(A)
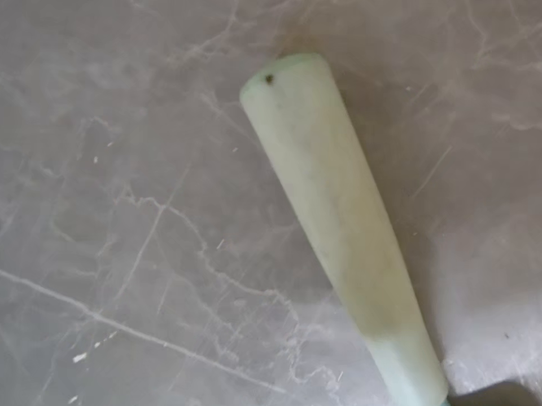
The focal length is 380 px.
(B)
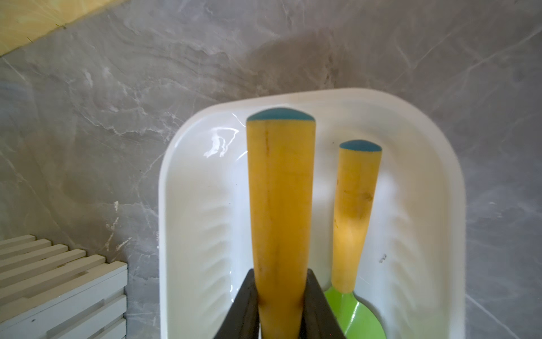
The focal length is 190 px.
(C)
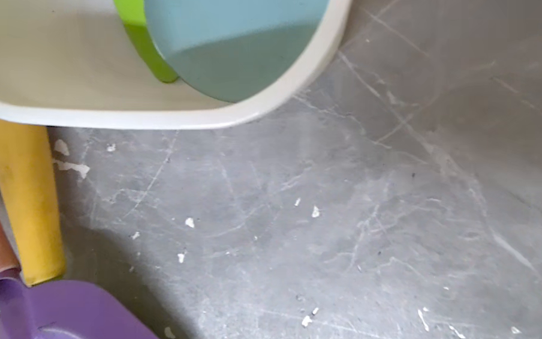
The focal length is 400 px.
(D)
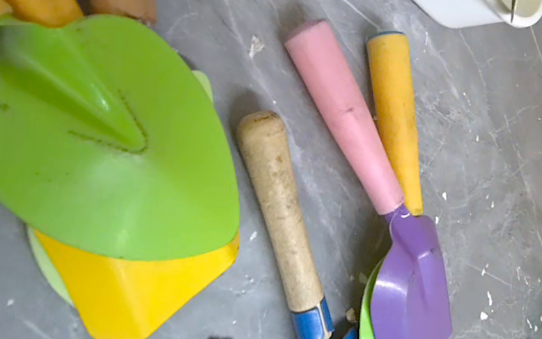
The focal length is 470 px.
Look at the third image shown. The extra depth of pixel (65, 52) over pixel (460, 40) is 1.4 in.
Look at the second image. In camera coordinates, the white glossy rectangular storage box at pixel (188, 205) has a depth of 5.5 in.
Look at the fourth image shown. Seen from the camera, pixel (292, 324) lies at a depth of 9.9 in.
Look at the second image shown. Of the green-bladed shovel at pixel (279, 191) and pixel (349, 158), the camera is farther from pixel (349, 158).
